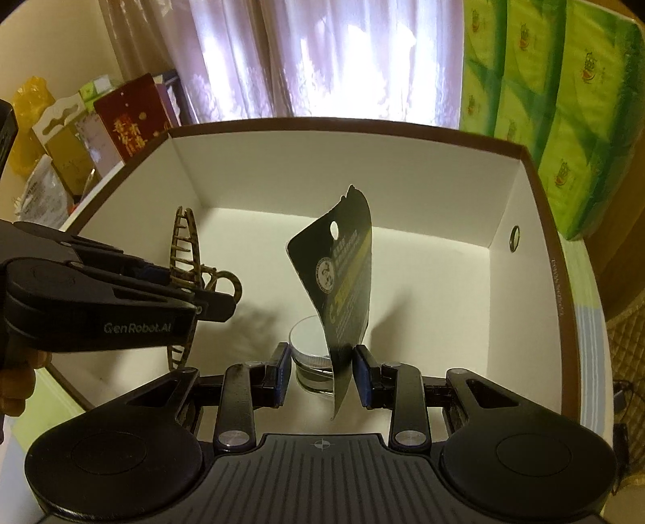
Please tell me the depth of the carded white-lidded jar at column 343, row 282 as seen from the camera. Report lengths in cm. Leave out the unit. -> 10.6
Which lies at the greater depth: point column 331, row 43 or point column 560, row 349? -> point column 331, row 43
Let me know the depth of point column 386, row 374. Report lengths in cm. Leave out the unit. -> 9.8
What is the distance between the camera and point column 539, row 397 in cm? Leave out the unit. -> 10.5
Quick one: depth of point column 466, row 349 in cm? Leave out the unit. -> 21.2
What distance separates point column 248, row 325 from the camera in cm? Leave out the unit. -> 24.6
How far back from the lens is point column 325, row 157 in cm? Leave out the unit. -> 24.3
